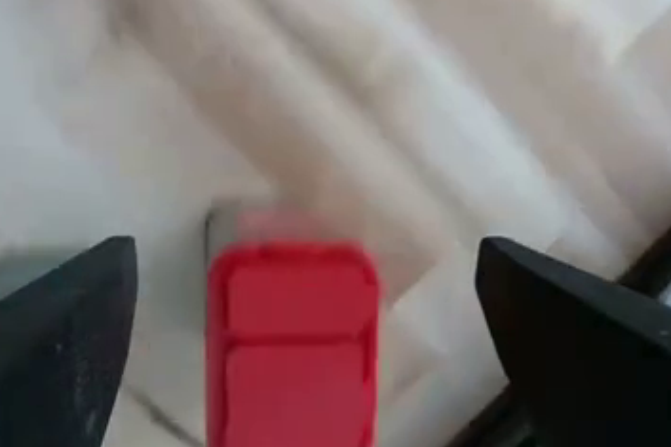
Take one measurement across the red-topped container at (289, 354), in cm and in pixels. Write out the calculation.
True span ~ 4.7 cm
Opposite edges: (205, 341), (376, 346)
Span in the image = sqrt((376 - 205)**2 + (346 - 341)**2) = 171 px
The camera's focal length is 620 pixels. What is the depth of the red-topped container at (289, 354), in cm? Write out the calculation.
Distance = focal length * true span / span in the image = 620 * 4.7 / 171 = 17.0 cm
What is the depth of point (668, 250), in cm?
25.6
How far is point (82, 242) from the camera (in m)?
0.240
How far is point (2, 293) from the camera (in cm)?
23.9
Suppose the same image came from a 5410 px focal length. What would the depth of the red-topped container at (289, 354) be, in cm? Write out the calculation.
Distance = focal length * true span / span in the image = 5410 * 4.7 / 171 = 148.7 cm
